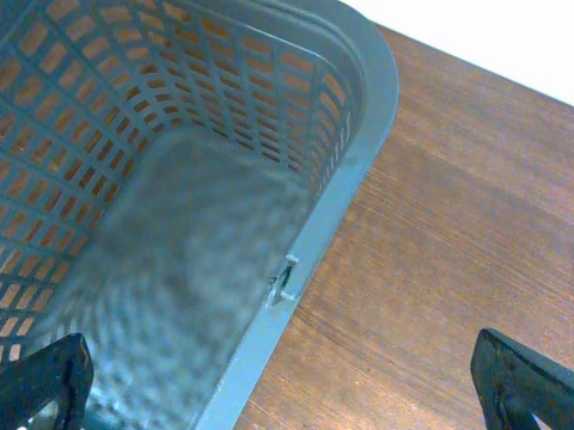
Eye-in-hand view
> Fingertips: closer than 20cm to the grey basket at <213, 103>? Reply YES or NO.
NO
